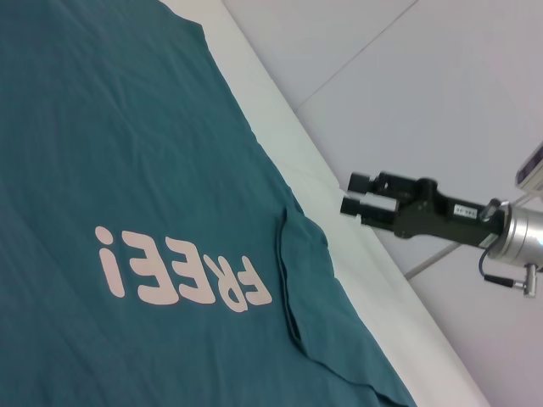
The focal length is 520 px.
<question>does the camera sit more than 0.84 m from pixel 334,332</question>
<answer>no</answer>
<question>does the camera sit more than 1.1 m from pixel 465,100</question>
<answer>no</answer>
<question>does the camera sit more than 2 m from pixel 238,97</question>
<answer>no</answer>
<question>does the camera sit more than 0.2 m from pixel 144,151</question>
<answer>yes</answer>
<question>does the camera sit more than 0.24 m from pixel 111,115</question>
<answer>yes</answer>
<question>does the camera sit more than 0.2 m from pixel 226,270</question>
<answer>yes</answer>
